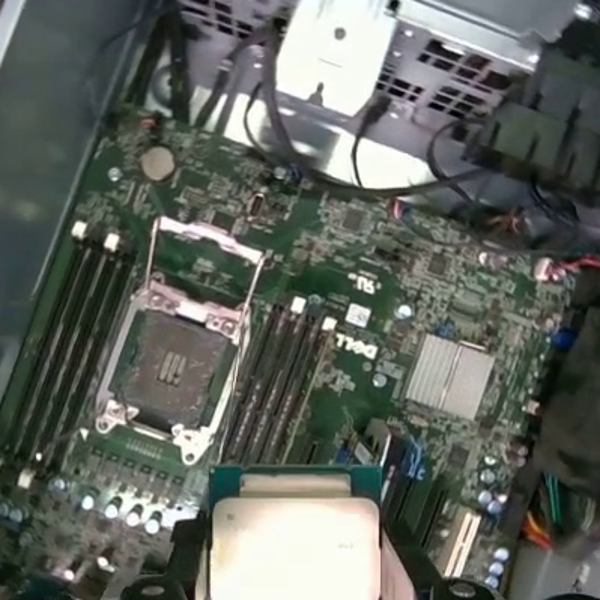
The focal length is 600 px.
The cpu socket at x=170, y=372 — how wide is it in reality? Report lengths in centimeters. 7.4 centimeters
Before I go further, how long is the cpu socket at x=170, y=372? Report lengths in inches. 5.2 inches
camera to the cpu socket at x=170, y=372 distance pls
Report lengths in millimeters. 361 millimeters
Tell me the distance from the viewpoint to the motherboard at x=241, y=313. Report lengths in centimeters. 35.3 centimeters
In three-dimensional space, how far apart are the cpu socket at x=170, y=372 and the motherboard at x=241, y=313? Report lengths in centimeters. 5.6 centimeters
